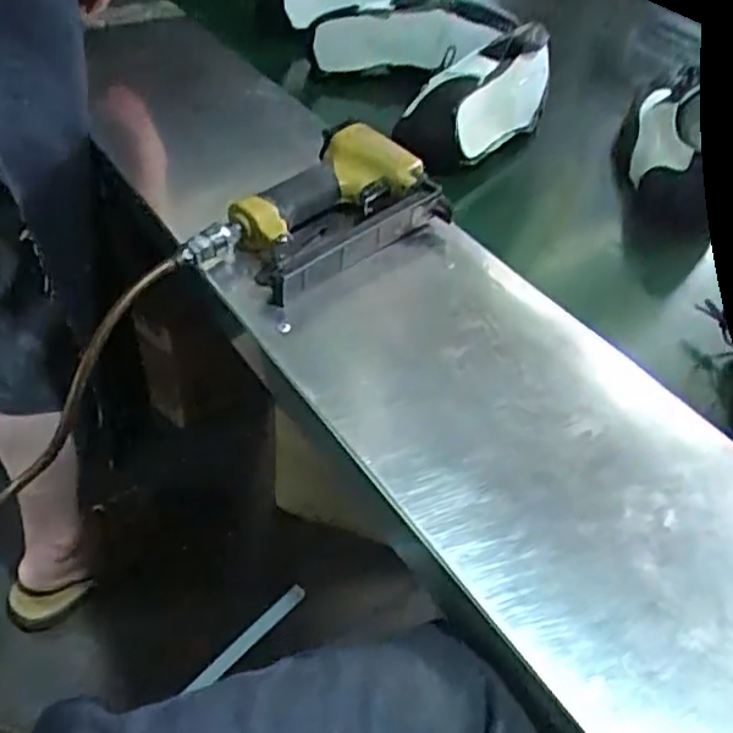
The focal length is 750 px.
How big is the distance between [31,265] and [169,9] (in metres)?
0.405

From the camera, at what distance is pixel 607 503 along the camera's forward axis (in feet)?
1.499

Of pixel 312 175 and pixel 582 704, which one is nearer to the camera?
pixel 582 704

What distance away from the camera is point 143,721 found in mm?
388

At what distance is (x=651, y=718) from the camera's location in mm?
373

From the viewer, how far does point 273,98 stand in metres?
0.883

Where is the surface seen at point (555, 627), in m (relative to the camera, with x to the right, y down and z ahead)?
(0.101, 0.140, 0.403)

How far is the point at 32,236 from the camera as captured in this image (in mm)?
762

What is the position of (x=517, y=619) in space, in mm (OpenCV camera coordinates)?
(82, 137, 407)

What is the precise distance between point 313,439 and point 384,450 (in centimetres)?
67.7

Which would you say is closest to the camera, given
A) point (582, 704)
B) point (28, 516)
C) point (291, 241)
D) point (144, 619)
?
point (582, 704)

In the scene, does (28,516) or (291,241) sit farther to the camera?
(28,516)

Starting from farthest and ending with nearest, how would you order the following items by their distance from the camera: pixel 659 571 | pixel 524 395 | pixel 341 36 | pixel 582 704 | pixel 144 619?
pixel 144 619 > pixel 341 36 > pixel 524 395 > pixel 659 571 > pixel 582 704

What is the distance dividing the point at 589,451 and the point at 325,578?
0.834 m

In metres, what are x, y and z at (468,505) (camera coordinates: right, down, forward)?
(0.061, 0.083, 0.453)

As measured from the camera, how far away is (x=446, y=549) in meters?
0.433

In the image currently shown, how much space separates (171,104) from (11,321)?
0.328 m

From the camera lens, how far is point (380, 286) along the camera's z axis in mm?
606

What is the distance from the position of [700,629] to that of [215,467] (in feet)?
2.851

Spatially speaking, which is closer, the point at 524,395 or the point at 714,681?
the point at 714,681

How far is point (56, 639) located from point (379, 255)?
2.873 feet

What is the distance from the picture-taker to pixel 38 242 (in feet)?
2.530

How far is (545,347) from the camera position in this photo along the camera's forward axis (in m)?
0.562
